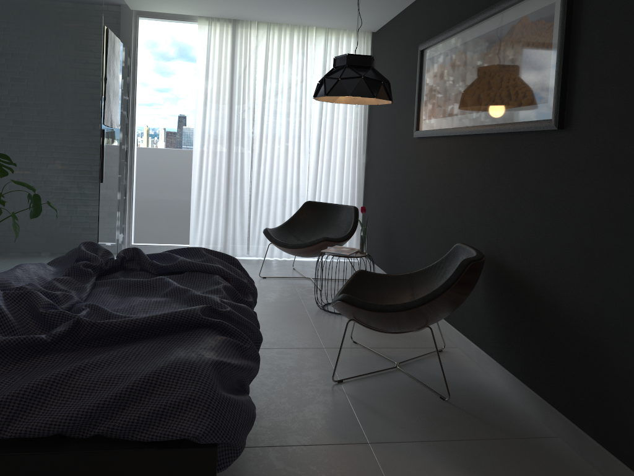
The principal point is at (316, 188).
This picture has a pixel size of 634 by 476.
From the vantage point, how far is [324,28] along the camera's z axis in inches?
229

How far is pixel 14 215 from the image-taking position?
383 cm

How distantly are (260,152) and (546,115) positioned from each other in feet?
11.7

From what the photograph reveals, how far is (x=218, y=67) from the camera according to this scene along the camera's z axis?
564cm

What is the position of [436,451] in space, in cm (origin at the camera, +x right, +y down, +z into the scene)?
(48, 106, 221)

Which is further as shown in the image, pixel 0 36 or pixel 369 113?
pixel 369 113

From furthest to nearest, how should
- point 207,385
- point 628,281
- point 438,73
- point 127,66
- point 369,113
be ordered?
1. point 369,113
2. point 127,66
3. point 438,73
4. point 628,281
5. point 207,385

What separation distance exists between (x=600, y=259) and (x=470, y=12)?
1.92 metres

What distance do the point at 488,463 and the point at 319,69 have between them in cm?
444

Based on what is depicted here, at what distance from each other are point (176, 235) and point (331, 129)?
200 centimetres

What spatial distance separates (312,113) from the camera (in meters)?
5.84

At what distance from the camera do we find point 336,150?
5.90 meters

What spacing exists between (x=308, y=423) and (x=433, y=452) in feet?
1.77

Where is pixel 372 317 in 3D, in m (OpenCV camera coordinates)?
(0.28, 0.64, 2.72)

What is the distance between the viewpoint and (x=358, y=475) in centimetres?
201

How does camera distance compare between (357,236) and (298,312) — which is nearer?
(298,312)

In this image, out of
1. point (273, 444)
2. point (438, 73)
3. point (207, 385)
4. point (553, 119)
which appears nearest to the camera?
point (207, 385)

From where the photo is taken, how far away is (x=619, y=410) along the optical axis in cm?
204

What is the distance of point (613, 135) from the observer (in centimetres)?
213

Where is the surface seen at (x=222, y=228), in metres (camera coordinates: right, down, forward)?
(-1.00, 0.42, 5.81)

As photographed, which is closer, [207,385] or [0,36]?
[207,385]

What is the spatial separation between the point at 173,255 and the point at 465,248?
1.62 meters

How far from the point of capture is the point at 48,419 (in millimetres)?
1496
